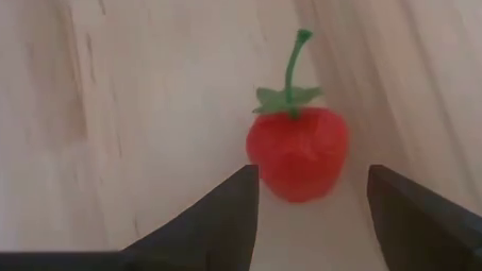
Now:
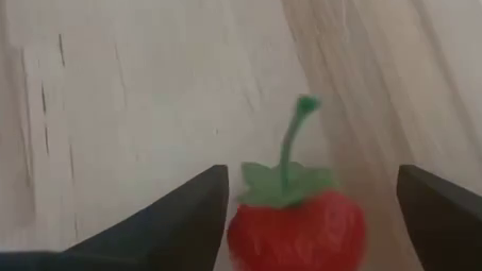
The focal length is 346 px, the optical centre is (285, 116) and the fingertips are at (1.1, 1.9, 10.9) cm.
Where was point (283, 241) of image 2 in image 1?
[288, 141]
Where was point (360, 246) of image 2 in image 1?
[344, 149]
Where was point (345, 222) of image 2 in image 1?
[333, 131]
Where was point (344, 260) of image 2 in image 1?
[332, 159]
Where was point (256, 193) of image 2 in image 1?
[267, 107]
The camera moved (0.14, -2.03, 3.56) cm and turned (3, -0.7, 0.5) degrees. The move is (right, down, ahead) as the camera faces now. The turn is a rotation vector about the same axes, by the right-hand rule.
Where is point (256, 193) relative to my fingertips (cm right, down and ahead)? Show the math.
Match in image 1: (267, 107)
Lens distortion: small
Corrected for the turn = (267, 107) rotated by (-3, 0.7, -0.5) degrees = (271, 125)
Shift in y = 125 - 193 = -68 px
Pixels from centre = 125 - 116 = 9 px
Depth = (focal length * move down - pixels from centre * move ahead) / shift = (346 * (-2.03) - 9 * 3.56) / (-68) = (-702.38 - 32.04) / (-68) = -734.42 / (-68) = 10.8 cm
Right of the camera = (x - centre x) * depth / focal length = (256 - 285) * 10.8 / 346 = -0.9 cm
Down from the camera = (y - centre y) * depth / focal length = (193 - 116) * 10.8 / 346 = 2.4 cm
Offset = (right, down, depth) - fingertips = (-0.9, 2.4, 10.8) - (1.1, 1.9, 10.9) = (-2.0, 0.5, -0.1) cm
Would the fingertips close on that exact spot? yes
